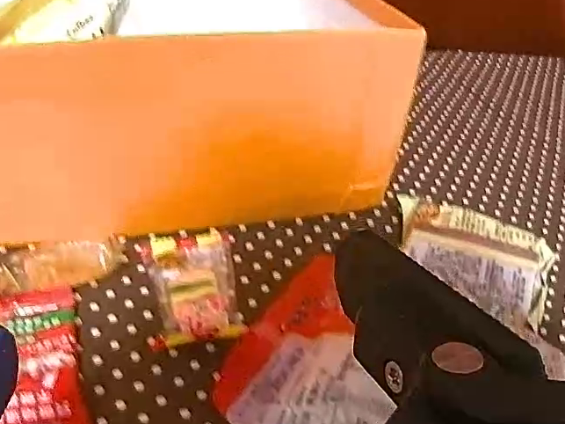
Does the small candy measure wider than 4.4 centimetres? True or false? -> False.
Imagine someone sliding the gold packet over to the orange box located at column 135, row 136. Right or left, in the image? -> Left.
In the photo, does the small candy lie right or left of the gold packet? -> Left.
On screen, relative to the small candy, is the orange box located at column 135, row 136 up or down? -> Up.
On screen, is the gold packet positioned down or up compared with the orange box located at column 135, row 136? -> Down.
